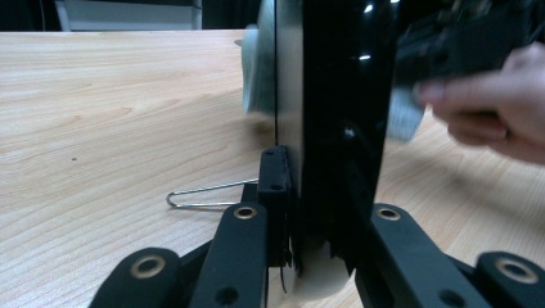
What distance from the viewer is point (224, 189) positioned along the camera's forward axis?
0.205 meters

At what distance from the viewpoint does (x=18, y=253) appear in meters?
0.142

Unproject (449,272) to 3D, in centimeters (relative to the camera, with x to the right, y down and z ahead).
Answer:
(3.5, 2.4, 5.5)

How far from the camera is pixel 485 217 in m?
0.235

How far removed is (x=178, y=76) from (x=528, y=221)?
15.18 inches

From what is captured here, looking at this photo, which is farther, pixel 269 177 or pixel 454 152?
pixel 454 152

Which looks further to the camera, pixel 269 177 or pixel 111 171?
pixel 111 171

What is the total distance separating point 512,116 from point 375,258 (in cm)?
19.6

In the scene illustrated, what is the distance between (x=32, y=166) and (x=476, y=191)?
0.365 m

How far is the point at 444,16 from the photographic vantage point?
20.3cm

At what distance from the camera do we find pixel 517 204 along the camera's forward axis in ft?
0.847

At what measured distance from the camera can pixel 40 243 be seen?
0.487 feet

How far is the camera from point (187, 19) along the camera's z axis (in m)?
1.722

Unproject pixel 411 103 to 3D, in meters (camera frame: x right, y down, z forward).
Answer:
(0.102, -0.038, 0.204)

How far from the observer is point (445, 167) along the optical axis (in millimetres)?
287

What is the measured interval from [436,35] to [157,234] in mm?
225

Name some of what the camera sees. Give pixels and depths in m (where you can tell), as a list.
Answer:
- tray [334, 109]: 0.053 m
- thin wire clip [192, 204]

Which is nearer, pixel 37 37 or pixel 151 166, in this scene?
pixel 151 166
